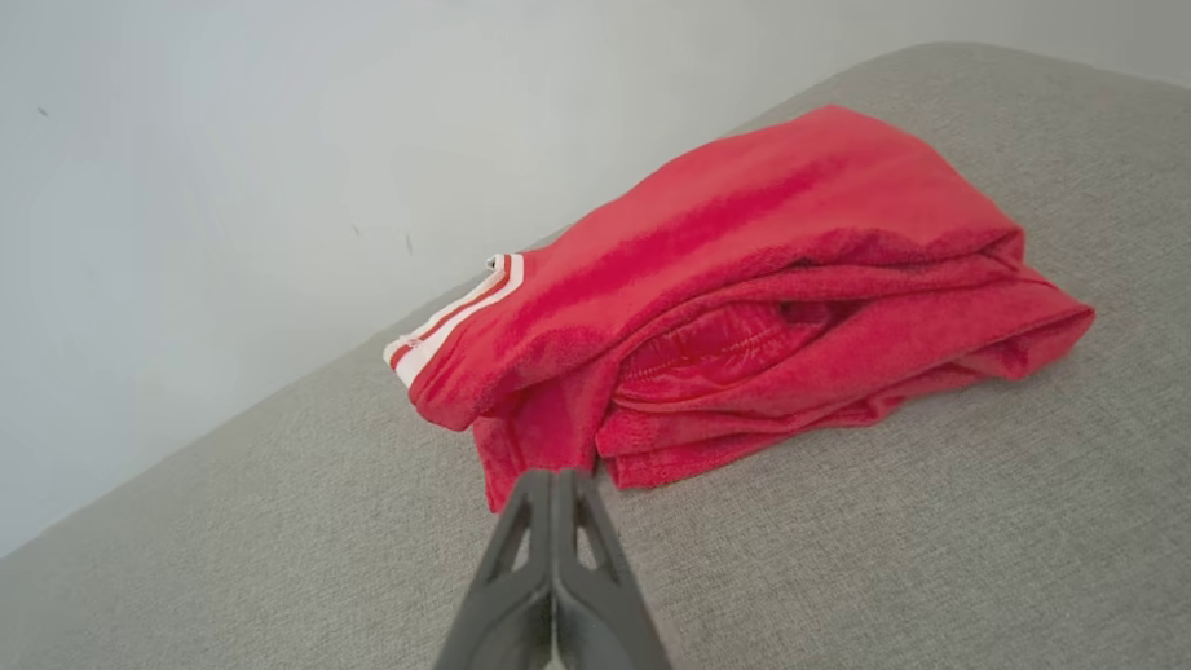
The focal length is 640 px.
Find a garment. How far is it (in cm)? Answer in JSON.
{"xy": [757, 295], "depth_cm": 19.8}
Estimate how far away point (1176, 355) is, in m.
0.188
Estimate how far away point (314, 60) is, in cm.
49.4
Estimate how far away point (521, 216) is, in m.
0.596
